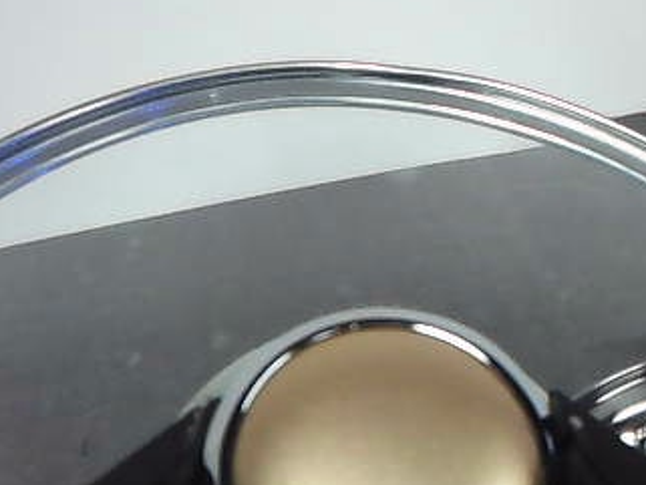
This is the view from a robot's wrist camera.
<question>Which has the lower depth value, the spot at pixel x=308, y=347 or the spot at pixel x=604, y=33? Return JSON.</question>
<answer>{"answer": "spot at pixel x=308, y=347"}</answer>
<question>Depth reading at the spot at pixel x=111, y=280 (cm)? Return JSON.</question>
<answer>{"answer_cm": 55.7}</answer>
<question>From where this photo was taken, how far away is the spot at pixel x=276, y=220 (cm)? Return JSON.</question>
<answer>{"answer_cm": 70.6}</answer>
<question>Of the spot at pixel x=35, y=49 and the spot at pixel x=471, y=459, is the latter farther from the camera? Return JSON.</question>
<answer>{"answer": false}</answer>
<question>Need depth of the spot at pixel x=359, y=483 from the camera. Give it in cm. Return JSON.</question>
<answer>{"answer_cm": 10.4}</answer>
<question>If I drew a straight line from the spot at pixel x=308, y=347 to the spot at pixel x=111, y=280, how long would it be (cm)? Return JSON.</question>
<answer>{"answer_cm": 46.0}</answer>
